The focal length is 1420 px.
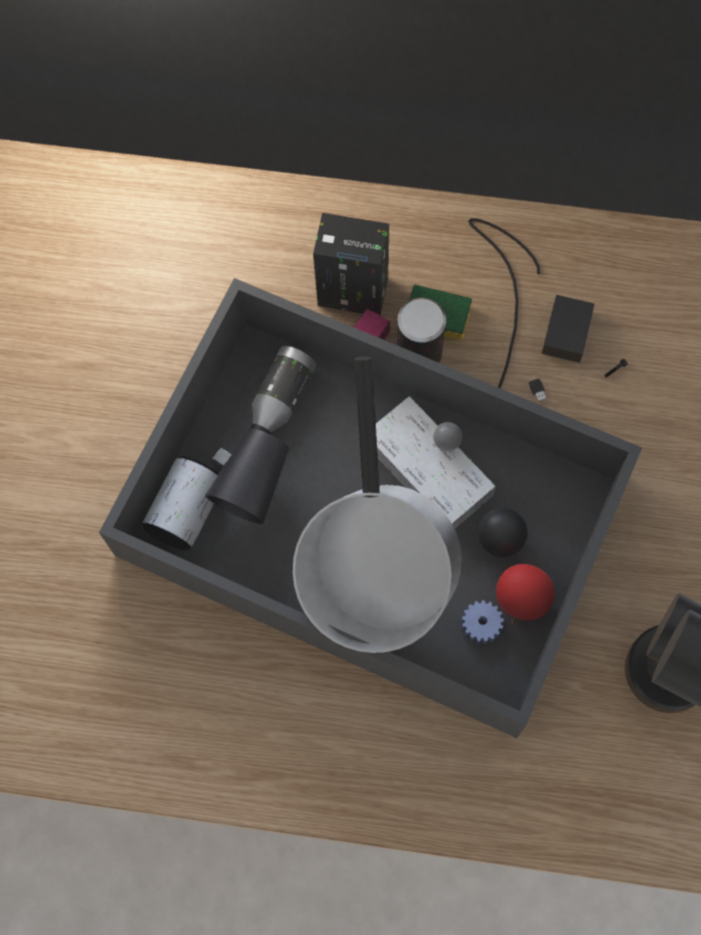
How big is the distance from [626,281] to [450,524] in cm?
50.6

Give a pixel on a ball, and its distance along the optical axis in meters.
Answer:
[447, 436], 1.909 meters

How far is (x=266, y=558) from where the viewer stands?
1.948 metres

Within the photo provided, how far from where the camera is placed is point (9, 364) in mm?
2047

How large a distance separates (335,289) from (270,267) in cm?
13.6

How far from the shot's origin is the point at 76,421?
2018 mm

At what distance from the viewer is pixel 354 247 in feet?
6.265

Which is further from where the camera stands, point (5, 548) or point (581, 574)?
point (5, 548)

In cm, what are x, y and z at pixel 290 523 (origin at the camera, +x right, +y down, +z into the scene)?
(-8.3, 7.8, 196.3)

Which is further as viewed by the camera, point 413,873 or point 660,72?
point 413,873

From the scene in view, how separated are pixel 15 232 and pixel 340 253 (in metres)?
0.533

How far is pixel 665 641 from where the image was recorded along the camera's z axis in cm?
168.0

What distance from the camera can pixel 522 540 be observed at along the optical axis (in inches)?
74.74

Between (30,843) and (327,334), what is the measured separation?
1.341 metres

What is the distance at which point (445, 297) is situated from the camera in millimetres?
2036

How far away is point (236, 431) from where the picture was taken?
78.99 inches

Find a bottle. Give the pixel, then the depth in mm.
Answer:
[281,389], 1965 mm

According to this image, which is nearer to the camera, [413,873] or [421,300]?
[421,300]

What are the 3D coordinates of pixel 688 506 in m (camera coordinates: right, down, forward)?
(0.469, 0.054, 1.965)
